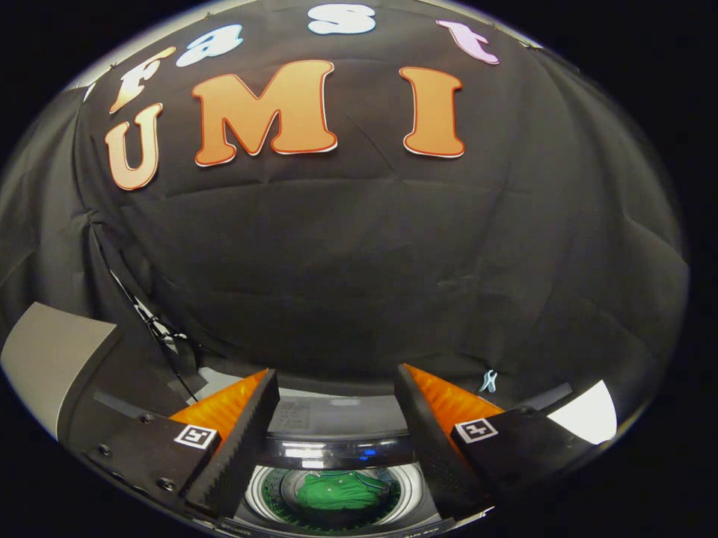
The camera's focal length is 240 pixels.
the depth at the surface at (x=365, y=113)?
475 mm
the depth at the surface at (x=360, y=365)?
909 mm
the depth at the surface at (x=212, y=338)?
935 mm
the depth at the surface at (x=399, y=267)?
692 mm
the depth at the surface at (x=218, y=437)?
57 mm
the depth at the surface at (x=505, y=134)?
493 mm
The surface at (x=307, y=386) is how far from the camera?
998 mm
